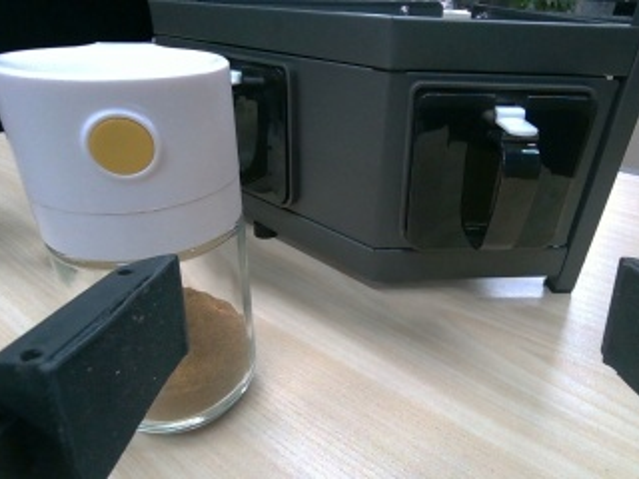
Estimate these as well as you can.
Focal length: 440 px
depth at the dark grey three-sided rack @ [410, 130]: 11.1 cm
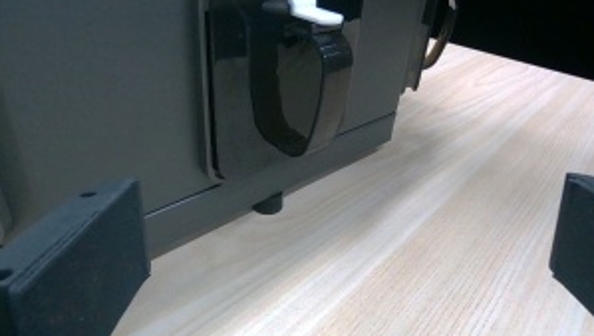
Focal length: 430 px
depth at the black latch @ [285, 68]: 16.9 cm
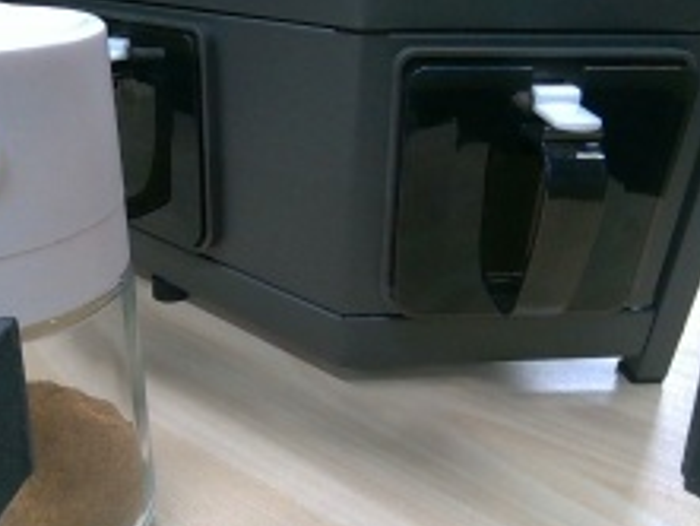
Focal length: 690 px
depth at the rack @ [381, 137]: 11.6 cm
